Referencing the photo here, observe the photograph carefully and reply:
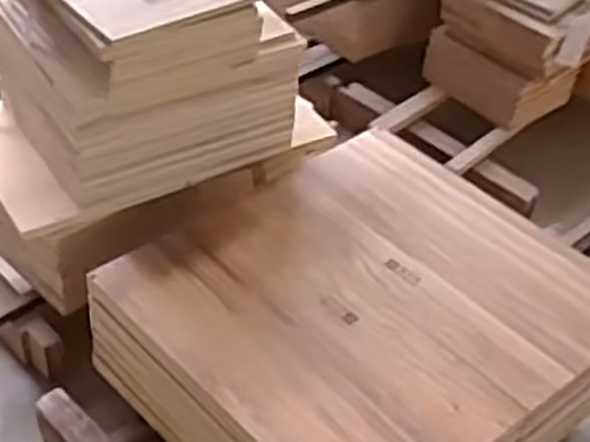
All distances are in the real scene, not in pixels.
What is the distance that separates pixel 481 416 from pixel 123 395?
62.9cm

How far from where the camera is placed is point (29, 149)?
1695 mm

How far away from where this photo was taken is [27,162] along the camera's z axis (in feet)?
5.510

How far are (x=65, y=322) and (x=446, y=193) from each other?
0.760m

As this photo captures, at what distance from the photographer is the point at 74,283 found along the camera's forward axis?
1644 mm

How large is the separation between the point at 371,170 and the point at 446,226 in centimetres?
18.9

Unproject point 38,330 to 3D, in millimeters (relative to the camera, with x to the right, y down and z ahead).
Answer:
(-506, 215, 1717)

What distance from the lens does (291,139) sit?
1.776 meters

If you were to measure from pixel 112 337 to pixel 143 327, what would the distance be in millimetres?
109

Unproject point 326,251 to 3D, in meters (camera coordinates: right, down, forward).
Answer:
(0.053, 0.055, 1.560)

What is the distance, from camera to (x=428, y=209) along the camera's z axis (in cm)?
165.6

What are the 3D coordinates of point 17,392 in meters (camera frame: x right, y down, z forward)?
(-0.545, 0.335, 1.691)

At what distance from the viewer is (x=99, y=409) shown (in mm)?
1623

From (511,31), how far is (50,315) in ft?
4.127

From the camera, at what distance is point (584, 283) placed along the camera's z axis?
152.2 cm

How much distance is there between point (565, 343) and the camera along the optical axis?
144.7 cm

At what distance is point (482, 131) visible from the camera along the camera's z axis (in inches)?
91.56

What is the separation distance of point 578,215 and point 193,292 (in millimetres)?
1065
